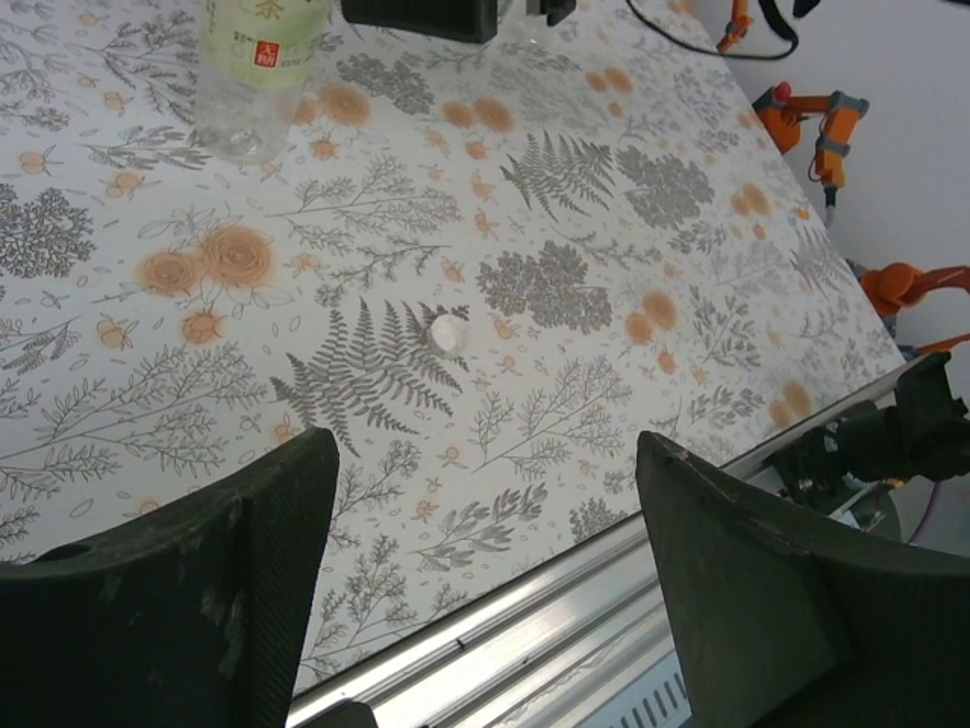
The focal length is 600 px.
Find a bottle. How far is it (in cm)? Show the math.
Pixel: (258, 44)
Opposite edges: (198, 75), (304, 83)
Size in the image = √((304 − 198)² + (83 − 75)²) = 106 px
Actual size ≈ 6.1 cm
Depth = focal length × actual size / size in the image = 600 × 6.1 / 106 = 34.5 cm
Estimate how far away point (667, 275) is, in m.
0.58
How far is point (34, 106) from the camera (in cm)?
35.6
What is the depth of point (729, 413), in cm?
53.9
